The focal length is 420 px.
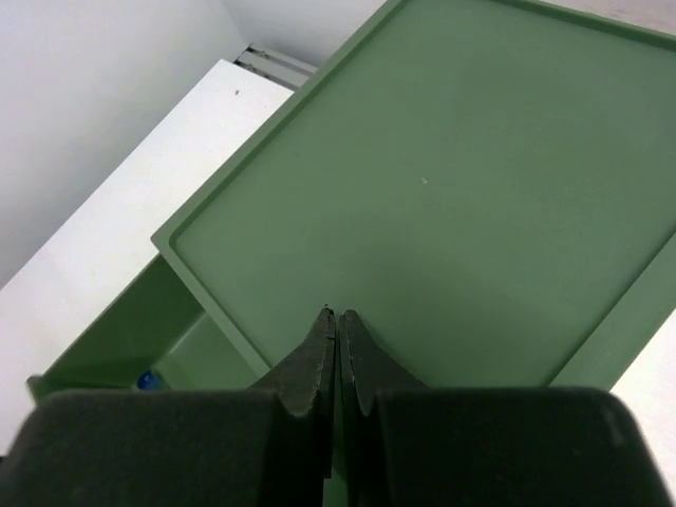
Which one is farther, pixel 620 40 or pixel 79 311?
pixel 79 311

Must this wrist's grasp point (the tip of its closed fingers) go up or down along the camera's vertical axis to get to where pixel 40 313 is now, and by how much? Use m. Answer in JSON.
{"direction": "down", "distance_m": 0.048}

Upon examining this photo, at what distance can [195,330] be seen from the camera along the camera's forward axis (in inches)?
10.13

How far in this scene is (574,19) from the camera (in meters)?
0.173

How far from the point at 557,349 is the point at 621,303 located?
2.3cm

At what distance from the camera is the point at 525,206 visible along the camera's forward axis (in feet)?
0.493

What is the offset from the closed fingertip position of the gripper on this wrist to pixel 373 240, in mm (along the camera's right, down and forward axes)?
(14, -29, 16)

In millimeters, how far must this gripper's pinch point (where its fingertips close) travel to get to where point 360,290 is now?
15

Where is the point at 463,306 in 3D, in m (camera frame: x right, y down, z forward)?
(0.040, 0.016, 0.143)

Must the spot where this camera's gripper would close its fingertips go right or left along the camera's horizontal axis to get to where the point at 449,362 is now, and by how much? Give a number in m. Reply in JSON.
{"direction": "right", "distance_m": 0.037}

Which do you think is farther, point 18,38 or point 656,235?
point 18,38

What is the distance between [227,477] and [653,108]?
0.598 ft

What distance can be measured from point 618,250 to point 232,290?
144 mm

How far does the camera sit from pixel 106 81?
2.018 feet

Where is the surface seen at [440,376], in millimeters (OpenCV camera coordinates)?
(31, 38, 135)

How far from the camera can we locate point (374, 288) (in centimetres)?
15.6

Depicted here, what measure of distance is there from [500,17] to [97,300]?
0.518 m

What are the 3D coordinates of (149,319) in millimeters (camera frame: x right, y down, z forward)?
(-112, 35, 236)

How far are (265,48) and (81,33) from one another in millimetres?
255

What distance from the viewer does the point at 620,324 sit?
0.402ft

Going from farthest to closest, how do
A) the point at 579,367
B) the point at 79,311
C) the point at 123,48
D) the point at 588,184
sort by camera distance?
1. the point at 123,48
2. the point at 79,311
3. the point at 588,184
4. the point at 579,367

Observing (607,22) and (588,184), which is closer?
(588,184)

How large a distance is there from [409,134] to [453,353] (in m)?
0.095

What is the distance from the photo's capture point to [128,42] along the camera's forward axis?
610 millimetres

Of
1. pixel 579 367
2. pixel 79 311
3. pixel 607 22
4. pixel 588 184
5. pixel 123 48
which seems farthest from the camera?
pixel 123 48

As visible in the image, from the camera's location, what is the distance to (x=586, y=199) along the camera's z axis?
0.471ft

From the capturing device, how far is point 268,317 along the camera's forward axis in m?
0.166
